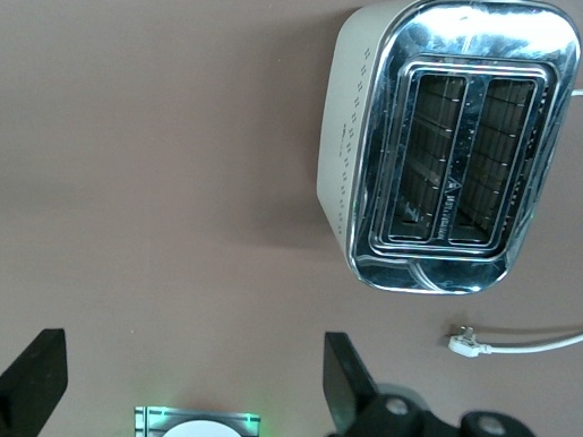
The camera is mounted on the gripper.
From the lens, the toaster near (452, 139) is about 13.5 inches away.
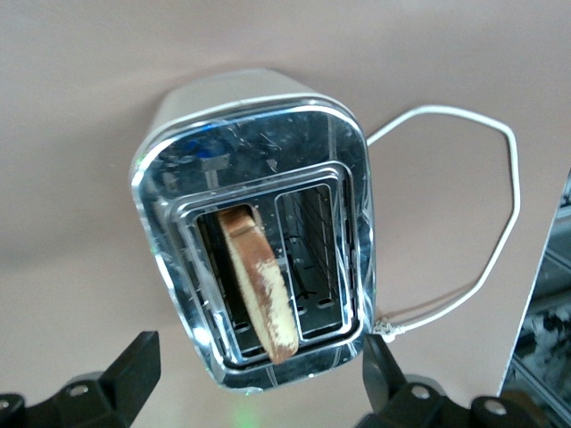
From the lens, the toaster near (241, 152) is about 7.8 inches away.
